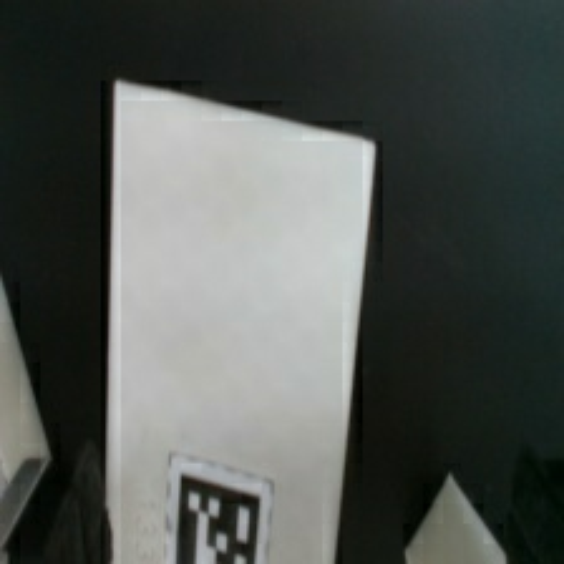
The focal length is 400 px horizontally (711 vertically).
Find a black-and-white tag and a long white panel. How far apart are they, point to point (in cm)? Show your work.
Black-and-white tag: at (222, 517), depth ≈ 9.9 cm
Long white panel: at (240, 303), depth ≈ 9.3 cm
Difference in the image plane ≈ 3.1 cm
Depth difference = 9.9 - 9.3 = 0.6 cm
Distance = sqrt(difference in the image plane^2 + depth difference^2) = sqrt(3.1^2 + 0.6^2) = 3.2 cm
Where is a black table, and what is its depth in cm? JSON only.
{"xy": [467, 253], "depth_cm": 11.6}
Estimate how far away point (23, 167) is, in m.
0.125
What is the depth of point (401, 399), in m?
0.123
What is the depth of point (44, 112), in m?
0.123
